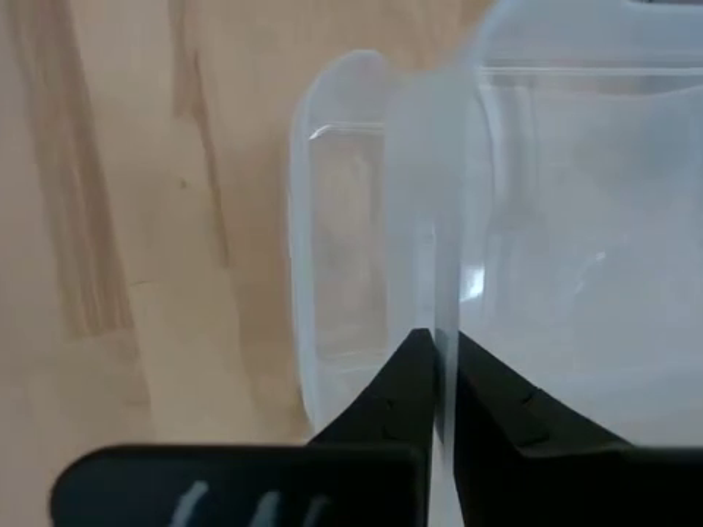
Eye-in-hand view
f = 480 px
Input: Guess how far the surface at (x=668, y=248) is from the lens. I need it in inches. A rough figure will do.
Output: About 12 inches from the camera.
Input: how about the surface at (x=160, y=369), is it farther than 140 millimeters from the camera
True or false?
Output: true
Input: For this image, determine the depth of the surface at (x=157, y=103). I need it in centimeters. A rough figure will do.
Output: Depth: 21 centimeters.
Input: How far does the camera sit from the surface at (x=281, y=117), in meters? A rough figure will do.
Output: Looks like 0.23 meters.
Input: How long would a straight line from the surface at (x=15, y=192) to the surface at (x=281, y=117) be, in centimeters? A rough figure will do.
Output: Just about 12 centimeters.
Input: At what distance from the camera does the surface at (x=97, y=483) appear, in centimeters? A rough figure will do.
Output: Somewhere near 4 centimeters.
